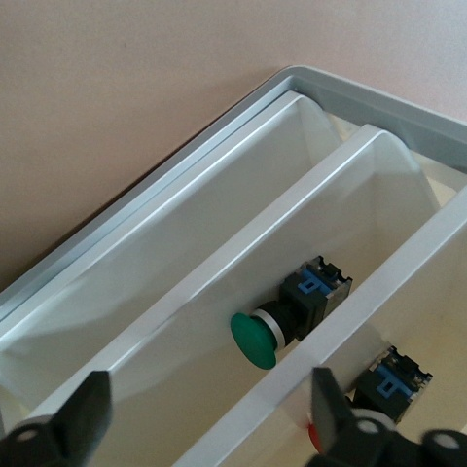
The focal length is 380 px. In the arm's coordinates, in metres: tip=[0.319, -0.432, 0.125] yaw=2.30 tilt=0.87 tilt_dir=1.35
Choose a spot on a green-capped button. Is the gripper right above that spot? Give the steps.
Green-capped button: at (256, 341)
Going straight down, the gripper lands at: (172, 320)
Error right in the picture ≈ 0.040 m
Error up in the picture ≈ -0.033 m
Picture right, in the arm's axes = (cos(yaw), sin(yaw)) = (cos(2.30), sin(2.30)) = (-0.666, 0.746)
Picture up, in the arm's axes = (-sin(yaw), cos(yaw)) = (-0.746, -0.666)
Move = error right * picture right + error up * picture up = 0.040 * (-0.666, 0.746) + (-0.033) * (-0.746, -0.666) = (-0.002, 0.052) m
Goal = tip + move = (0.319, -0.432) + (-0.002, 0.052) = (0.317, -0.380) m
Distance to move = sqrt((-0.002)^2 + 0.052^2) = 0.052 m
Lined up (within 0.02 m)? 0.052 >= 0.02, so no
